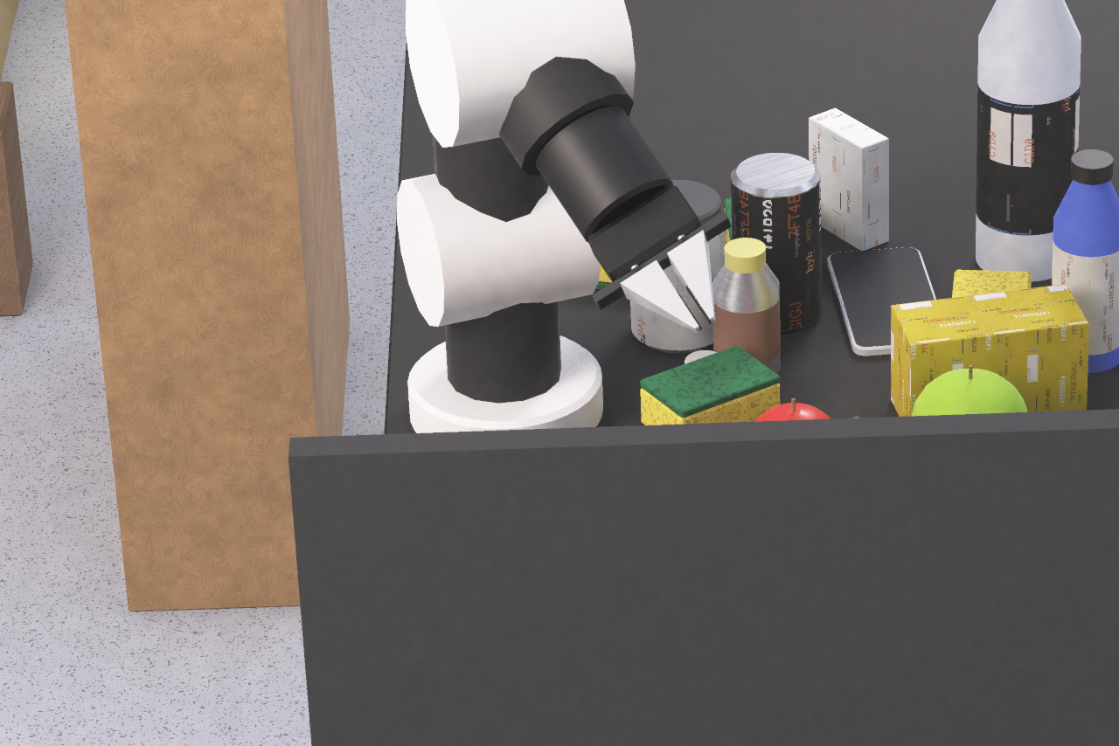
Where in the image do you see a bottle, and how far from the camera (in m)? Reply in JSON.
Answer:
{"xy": [747, 303], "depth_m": 3.143}

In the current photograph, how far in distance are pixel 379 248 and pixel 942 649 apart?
2869 mm

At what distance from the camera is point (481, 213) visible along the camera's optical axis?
3023 mm

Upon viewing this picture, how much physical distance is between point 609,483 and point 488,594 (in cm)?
9.8

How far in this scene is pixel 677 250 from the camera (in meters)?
2.67

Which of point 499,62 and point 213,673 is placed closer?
point 499,62

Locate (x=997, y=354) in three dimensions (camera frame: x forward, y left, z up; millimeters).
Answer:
(3077, -310, 13)

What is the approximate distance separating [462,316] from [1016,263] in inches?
18.76

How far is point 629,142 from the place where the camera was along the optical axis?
105.56 inches

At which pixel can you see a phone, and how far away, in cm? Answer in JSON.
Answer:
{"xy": [876, 292], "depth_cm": 327.0}

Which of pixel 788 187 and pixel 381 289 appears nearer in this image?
pixel 788 187

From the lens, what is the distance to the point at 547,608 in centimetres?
241.7

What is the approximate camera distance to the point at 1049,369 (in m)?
3.09

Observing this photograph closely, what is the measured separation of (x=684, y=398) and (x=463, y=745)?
2.204ft

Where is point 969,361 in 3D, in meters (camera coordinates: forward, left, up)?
(3.076, -0.289, 0.008)

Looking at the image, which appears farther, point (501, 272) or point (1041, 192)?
point (1041, 192)

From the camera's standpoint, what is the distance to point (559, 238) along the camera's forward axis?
3.04 metres

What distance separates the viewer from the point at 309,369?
4433 millimetres

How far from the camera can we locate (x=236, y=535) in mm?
4534
